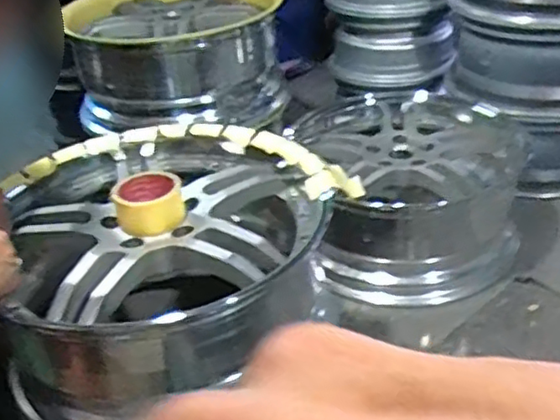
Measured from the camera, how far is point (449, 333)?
3.778ft

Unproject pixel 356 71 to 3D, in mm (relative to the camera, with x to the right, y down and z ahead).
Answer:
(205, -370, 1767)

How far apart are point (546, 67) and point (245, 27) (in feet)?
2.121

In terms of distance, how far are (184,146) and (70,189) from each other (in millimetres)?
201

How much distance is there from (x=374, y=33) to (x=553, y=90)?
0.509m

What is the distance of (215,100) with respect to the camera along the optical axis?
1449mm

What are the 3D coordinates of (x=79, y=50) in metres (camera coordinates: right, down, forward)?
(-0.416, -0.330, 1.378)

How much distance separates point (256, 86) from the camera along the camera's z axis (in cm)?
147.8

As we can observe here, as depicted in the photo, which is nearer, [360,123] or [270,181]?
[270,181]

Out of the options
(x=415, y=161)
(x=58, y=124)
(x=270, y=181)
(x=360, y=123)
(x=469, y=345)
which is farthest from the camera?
(x=58, y=124)

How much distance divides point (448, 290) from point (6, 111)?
96.8 cm

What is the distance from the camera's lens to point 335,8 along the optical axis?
1.738m

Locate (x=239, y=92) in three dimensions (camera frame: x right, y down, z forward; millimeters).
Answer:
(-89, -257, 1448)

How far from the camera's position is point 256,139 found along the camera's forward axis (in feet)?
3.385

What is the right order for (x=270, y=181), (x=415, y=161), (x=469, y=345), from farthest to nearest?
(x=415, y=161), (x=469, y=345), (x=270, y=181)

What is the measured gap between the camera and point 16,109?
1.404 metres

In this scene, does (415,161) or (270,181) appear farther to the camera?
(415,161)

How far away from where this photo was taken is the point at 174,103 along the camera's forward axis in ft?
4.746

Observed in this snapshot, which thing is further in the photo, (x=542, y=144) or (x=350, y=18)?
(x=350, y=18)

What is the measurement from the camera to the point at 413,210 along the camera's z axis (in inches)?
48.17

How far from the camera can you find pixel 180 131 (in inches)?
43.62

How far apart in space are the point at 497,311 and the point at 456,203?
0.208m

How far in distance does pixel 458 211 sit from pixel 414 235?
0.297ft
